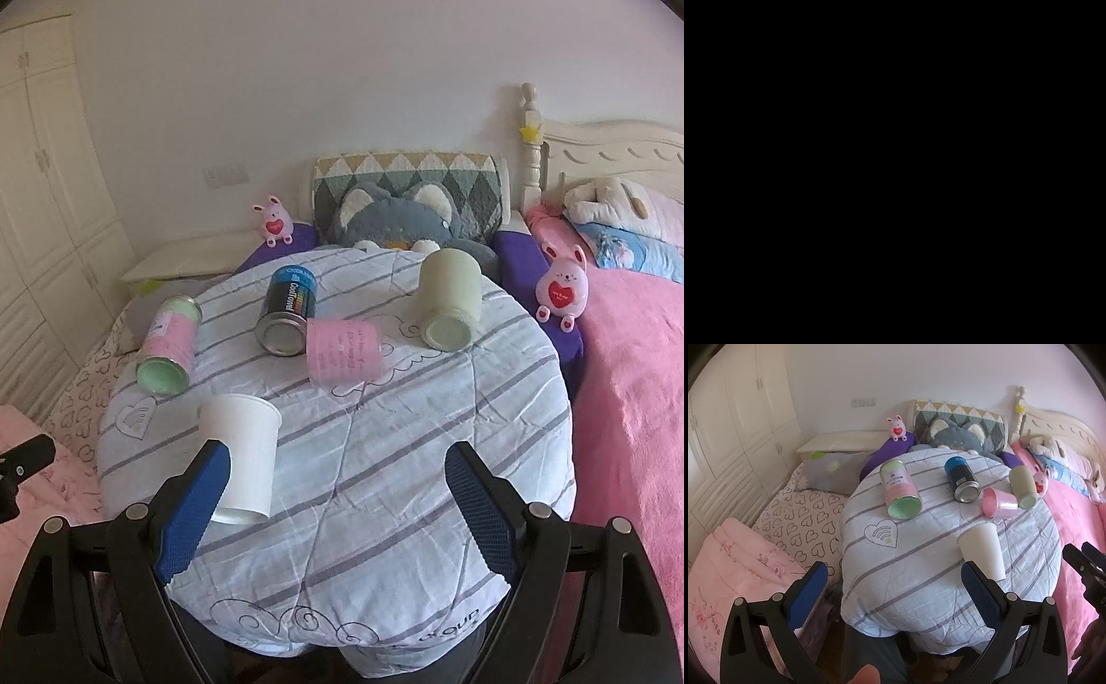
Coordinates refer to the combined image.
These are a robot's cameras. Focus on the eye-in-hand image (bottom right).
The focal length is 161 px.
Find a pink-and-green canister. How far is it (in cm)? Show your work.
Pixel: (900, 489)
Opposite edges: (884, 492), (914, 485)
Apparent size = sqrt((914 - 884)**2 + (492 - 485)**2) = 31 px
True size ~ 5.7 cm
Distance from the camera = focal length * true size / apparent size = 161 * 5.7 / 31 = 29.6 cm
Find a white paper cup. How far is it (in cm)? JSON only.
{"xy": [983, 548], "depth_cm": 20.0}
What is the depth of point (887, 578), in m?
0.237
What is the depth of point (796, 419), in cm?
140.9
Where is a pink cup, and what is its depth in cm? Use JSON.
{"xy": [999, 502], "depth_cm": 26.0}
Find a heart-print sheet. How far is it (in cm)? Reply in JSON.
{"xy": [803, 522], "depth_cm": 90.1}
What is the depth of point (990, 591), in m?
0.068
